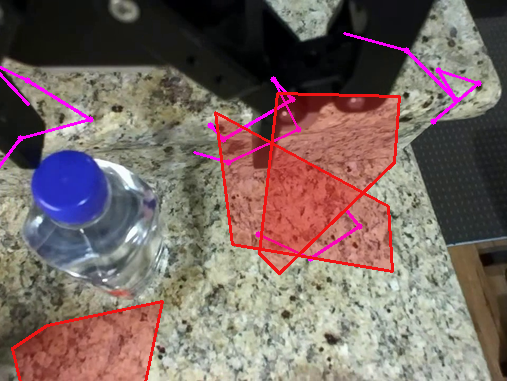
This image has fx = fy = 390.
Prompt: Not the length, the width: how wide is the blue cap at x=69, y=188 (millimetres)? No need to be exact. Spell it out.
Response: thirty-three millimetres

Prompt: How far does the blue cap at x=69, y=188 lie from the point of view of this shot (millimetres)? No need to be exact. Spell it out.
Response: one hundred sixty-two millimetres

